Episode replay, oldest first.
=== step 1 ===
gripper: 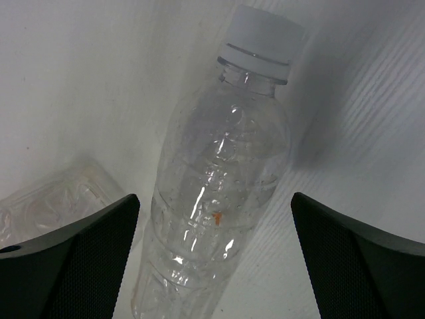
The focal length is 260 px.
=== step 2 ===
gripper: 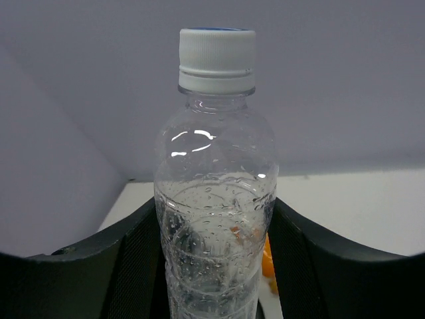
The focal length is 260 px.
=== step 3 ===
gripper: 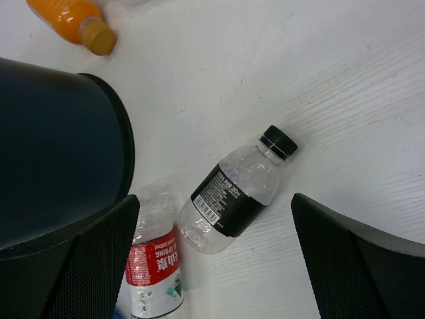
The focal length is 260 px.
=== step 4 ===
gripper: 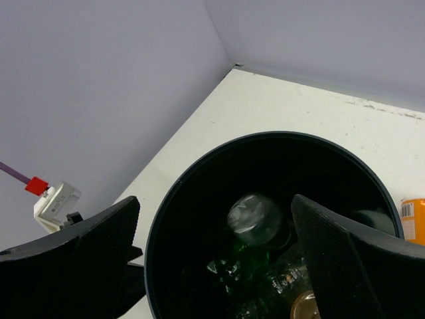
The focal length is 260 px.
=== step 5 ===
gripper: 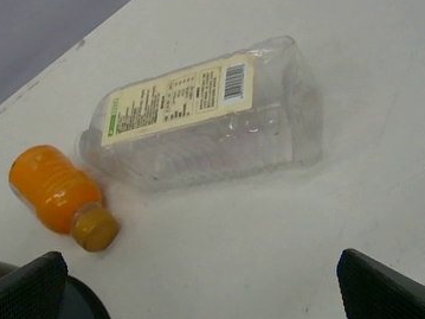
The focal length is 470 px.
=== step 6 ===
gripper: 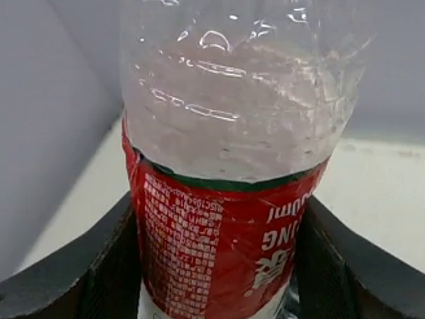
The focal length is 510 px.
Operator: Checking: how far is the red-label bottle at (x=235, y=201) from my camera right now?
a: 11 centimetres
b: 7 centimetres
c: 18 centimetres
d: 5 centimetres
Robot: a
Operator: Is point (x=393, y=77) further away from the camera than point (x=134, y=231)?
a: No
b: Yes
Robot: b
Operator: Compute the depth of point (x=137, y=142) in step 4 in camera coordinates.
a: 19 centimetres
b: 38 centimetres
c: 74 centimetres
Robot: c
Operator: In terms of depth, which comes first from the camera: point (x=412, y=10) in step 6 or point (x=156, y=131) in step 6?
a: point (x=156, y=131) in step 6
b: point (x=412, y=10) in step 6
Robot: a
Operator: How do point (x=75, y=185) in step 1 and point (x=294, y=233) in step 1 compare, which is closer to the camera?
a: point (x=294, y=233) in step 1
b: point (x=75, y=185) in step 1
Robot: a
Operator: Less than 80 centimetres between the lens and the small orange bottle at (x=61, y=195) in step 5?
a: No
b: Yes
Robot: b
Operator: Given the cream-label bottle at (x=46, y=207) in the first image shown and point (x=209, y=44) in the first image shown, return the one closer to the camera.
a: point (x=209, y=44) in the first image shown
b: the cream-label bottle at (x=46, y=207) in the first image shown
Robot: a
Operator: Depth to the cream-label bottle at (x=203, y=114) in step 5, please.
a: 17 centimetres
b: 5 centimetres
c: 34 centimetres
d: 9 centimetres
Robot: c
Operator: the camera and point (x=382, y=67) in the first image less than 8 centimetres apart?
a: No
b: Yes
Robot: a
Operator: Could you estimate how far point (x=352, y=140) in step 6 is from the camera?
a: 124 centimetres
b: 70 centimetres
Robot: b
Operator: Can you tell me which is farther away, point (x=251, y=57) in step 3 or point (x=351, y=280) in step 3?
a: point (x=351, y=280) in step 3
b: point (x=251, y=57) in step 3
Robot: b
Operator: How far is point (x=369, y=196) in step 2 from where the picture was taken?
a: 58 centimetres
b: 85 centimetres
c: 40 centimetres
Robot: a
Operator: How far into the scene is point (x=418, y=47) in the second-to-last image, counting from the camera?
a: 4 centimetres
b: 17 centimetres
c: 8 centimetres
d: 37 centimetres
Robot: d
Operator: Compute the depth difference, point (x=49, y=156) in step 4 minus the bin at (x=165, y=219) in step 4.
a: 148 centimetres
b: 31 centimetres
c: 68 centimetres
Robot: b
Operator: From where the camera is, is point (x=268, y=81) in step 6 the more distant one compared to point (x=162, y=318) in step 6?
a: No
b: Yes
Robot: a
